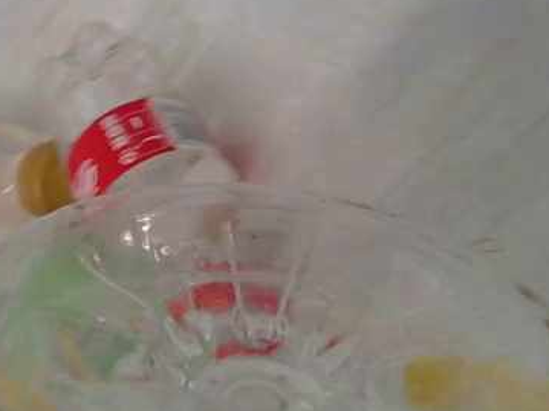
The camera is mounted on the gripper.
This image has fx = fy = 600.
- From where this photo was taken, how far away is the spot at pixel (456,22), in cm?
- Looking through the camera, the spot at pixel (456,22) is about 20.5 cm away.
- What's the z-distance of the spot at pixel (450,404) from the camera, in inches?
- The spot at pixel (450,404) lies at roughly 3.0 in from the camera.
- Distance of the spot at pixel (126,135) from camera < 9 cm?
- no
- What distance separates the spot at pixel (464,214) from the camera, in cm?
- In this image, the depth of the spot at pixel (464,214) is roughly 19.2 cm.
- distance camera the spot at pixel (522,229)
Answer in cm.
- The distance between the lens and the spot at pixel (522,229) is 18.1 cm.
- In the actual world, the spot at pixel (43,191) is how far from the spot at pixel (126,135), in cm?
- The real-world distance between the spot at pixel (43,191) and the spot at pixel (126,135) is approximately 8.6 cm.
